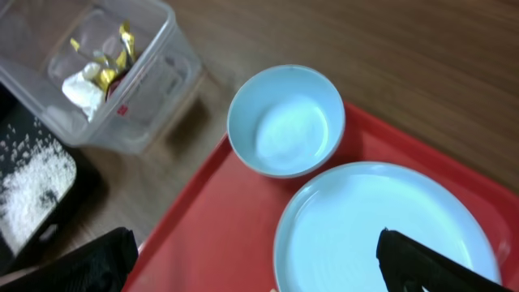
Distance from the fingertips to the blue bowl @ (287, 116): 0.232 m.
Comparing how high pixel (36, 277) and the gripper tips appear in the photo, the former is lower.
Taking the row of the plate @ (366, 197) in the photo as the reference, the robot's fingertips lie below it.
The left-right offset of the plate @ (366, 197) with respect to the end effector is 0.111 m to the right.
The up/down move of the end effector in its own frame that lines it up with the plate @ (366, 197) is 0.088 m down.
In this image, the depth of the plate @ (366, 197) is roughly 0.267 m.
